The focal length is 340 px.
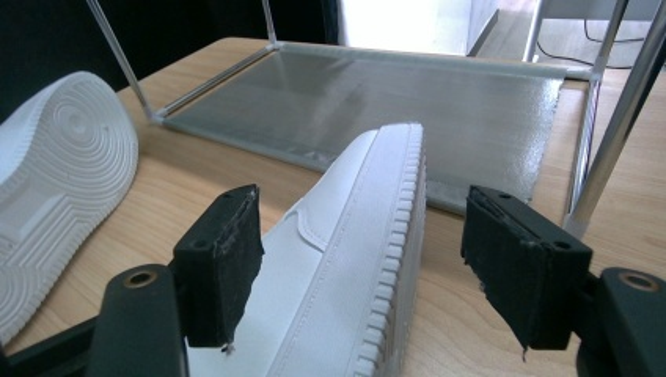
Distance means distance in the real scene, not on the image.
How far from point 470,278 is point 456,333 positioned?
40mm

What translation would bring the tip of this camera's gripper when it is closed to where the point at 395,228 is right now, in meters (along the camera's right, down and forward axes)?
(0.016, 0.009, 0.022)

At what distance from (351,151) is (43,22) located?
3.506 feet

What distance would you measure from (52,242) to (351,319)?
27.5cm

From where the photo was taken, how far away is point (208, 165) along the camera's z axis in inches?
14.36

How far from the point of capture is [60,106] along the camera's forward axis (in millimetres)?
282

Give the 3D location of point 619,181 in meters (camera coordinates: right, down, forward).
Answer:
(0.228, -0.005, 0.268)

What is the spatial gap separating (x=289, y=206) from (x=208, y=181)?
101 millimetres

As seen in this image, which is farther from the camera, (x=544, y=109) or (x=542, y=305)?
(x=544, y=109)

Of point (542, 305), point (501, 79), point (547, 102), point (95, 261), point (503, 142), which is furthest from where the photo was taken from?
point (501, 79)

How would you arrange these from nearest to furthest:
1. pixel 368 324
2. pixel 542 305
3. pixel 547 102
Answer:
pixel 542 305
pixel 368 324
pixel 547 102

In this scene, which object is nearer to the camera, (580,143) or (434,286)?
(434,286)

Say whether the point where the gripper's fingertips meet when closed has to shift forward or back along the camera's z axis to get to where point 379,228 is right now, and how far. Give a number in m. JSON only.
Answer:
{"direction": "forward", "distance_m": 0.024}

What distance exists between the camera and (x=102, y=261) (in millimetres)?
283

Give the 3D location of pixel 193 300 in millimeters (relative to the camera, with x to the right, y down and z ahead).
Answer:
(-26, 22, 65)

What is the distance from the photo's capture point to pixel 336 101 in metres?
0.424

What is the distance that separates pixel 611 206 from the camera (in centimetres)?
25.2

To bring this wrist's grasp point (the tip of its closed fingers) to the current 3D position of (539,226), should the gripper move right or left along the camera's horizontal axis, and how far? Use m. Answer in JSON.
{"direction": "right", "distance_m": 0.037}

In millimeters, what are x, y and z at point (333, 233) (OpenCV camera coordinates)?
(1, 19, 142)

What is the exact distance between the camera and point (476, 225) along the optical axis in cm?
9.0

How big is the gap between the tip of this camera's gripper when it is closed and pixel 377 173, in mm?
49

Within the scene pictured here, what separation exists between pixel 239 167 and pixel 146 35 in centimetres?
106.4

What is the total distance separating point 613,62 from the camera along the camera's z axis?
5.345 feet

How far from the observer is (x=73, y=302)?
0.257 metres

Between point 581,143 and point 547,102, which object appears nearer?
point 581,143

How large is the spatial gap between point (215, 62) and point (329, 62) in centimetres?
21.2

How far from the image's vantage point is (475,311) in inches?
8.22
